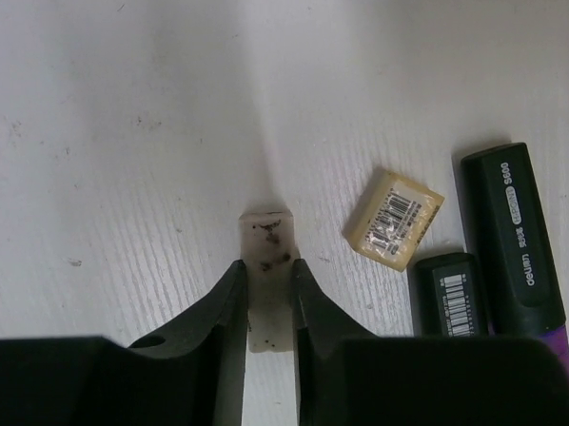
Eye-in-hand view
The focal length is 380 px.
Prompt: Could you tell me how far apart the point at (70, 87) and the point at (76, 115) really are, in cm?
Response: The distance is about 1.0 cm.

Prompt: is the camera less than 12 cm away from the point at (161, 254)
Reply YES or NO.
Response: NO

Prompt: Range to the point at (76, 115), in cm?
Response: The camera is 14.0 cm from the point at (76, 115).

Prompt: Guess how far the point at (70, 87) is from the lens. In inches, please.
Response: That's 5.4 in.

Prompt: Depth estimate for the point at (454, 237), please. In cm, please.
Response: I'd say 15.0 cm.

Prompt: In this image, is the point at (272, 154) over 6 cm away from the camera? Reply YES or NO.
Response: YES

